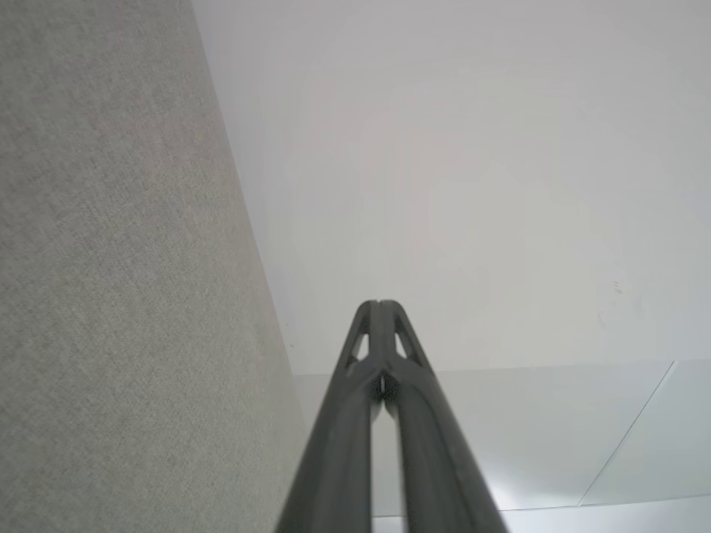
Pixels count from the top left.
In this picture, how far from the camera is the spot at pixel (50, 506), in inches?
6.5 inches

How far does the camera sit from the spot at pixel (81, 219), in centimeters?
17.9 centimeters

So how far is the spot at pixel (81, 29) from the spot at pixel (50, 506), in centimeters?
22.4 centimeters

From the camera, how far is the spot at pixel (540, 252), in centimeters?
55.7 centimeters

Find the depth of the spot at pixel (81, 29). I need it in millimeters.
179 millimeters

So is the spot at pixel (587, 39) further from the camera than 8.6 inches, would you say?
Yes

